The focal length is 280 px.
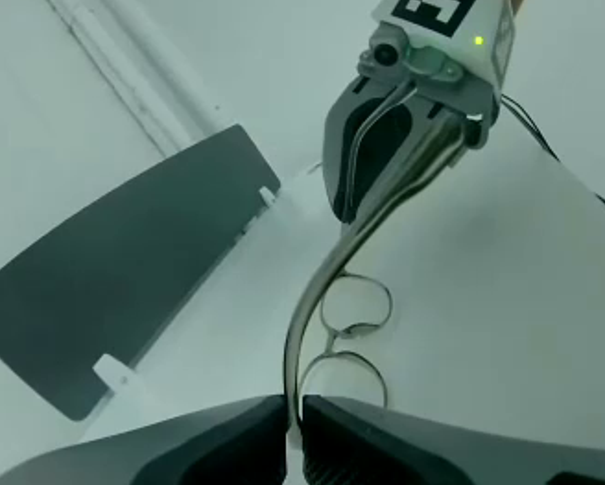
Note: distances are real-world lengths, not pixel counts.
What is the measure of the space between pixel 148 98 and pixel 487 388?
2.885 ft

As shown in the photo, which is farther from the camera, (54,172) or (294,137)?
(294,137)

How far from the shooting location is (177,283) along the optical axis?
515mm

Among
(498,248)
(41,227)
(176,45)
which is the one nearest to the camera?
(498,248)

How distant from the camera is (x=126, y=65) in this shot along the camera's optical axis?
62.3 centimetres

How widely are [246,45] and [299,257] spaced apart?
85.0 centimetres

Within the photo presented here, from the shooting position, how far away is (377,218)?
0.188 metres

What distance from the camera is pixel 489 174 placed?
0.965 feet

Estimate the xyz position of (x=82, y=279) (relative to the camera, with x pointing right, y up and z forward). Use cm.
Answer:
(-35.0, -5.4, 36.9)

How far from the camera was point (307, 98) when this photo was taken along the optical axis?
0.929 meters

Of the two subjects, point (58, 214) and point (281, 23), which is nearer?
point (58, 214)

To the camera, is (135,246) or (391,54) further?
(135,246)

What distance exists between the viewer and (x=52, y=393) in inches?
10.79

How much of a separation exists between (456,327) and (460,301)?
0.023 metres

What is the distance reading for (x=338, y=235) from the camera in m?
0.393

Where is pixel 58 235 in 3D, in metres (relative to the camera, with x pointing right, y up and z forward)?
(-0.389, 0.018, 0.358)

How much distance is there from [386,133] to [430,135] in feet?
0.148

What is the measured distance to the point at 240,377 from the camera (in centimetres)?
24.6

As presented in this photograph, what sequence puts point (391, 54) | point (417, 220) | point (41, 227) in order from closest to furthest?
point (391, 54)
point (417, 220)
point (41, 227)

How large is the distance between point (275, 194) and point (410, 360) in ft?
2.544

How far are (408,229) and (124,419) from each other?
427mm

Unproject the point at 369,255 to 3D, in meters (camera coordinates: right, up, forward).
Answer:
(0.073, -0.014, 0.299)

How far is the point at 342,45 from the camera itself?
835 mm
